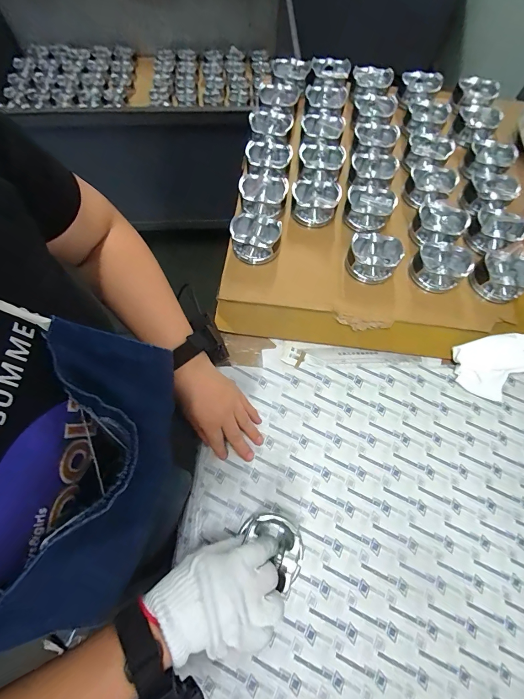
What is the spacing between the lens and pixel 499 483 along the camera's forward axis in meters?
0.436

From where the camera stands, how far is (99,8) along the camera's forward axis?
4.203 ft

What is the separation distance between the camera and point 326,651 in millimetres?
372

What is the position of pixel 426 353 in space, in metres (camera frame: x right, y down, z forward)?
(0.254, 0.005, 0.507)

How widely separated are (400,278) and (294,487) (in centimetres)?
36.8

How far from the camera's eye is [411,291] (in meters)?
0.537

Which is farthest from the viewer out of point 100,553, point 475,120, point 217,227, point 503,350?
point 217,227

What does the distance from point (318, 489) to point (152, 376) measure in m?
0.278

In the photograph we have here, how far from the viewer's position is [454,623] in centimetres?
38.3

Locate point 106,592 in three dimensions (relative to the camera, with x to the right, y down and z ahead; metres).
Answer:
(-0.119, 0.185, 0.257)

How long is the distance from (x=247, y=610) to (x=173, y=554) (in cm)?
13.9

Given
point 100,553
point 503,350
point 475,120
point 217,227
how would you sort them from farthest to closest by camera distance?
point 217,227
point 475,120
point 503,350
point 100,553

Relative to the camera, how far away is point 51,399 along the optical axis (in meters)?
0.207

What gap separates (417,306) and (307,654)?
47.9cm

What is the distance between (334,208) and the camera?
0.552 metres

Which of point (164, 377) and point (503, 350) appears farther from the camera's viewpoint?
point (503, 350)

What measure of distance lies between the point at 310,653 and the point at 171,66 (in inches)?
71.10

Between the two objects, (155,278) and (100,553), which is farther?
(155,278)

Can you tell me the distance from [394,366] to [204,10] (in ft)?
5.608

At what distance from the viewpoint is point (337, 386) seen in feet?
1.565

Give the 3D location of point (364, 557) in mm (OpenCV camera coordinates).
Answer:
(123, 250, 402)

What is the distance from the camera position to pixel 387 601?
0.388m

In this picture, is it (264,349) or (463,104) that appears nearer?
(264,349)
